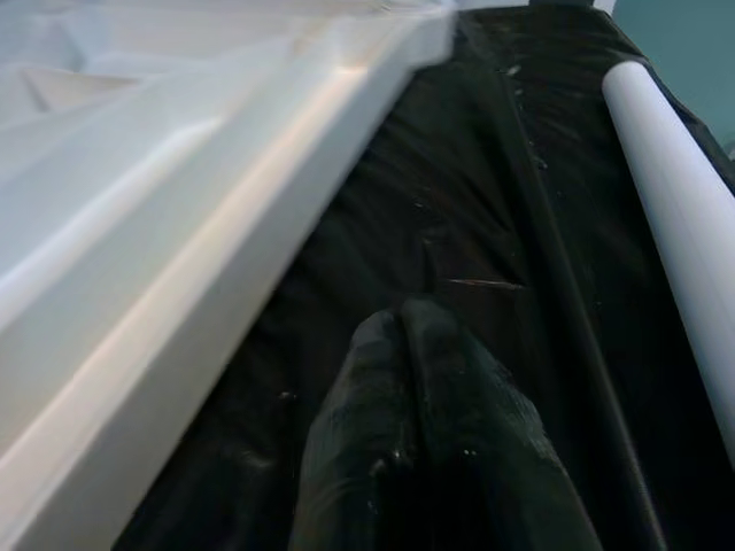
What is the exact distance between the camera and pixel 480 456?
0.185ft

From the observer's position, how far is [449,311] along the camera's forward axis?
0.264 feet

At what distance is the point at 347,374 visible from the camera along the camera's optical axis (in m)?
0.07

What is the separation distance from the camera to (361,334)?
81 millimetres

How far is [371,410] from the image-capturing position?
6.3 centimetres

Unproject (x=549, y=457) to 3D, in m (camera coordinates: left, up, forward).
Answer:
(-0.022, -0.023, 0.058)

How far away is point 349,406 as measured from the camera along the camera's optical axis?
64 mm

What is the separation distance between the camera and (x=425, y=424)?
0.204ft

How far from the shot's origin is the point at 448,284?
14.2 cm

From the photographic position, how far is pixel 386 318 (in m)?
0.09

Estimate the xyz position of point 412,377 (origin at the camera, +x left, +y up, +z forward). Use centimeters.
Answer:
(-0.7, -1.6, 6.9)

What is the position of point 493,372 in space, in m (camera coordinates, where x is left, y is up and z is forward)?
(-0.018, -0.015, 0.067)
